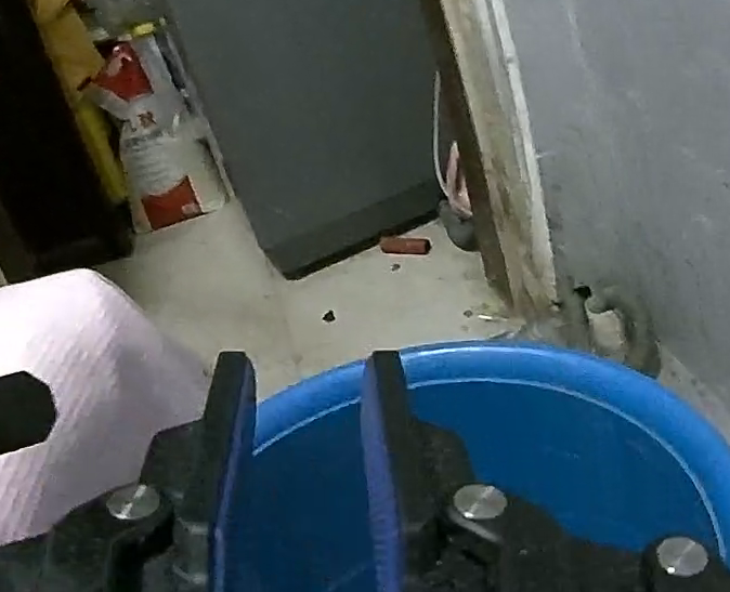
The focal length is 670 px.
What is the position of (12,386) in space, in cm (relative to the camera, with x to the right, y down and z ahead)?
(-8.4, 2.4, 14.4)

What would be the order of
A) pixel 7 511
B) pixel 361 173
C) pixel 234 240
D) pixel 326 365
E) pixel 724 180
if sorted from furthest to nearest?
pixel 234 240 → pixel 361 173 → pixel 326 365 → pixel 724 180 → pixel 7 511

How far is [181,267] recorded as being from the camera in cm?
147.5

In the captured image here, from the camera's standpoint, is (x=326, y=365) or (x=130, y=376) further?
(x=326, y=365)

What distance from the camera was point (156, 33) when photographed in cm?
155.8

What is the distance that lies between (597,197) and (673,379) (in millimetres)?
271

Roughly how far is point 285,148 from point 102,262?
72.7cm

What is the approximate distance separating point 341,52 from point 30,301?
878 mm

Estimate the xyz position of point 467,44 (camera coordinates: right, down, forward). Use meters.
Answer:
(0.131, -0.307, 0.781)

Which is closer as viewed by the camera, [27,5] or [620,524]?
[620,524]

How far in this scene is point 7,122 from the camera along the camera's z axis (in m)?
1.386

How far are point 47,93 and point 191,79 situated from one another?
1.863 feet

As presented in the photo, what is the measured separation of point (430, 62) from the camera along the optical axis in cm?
113.6

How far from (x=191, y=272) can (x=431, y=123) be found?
0.623m

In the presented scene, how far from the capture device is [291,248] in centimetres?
124.5

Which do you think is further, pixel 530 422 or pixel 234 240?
pixel 234 240

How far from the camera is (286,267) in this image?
1.263 meters

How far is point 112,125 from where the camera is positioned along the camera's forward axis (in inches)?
62.43

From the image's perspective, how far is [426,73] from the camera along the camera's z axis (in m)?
1.143

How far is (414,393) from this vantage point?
347 millimetres

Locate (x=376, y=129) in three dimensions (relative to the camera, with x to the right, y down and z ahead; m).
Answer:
(0.022, -0.297, 1.169)

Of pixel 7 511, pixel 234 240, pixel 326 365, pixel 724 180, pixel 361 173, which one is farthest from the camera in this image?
pixel 234 240

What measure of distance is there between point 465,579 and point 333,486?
0.293m
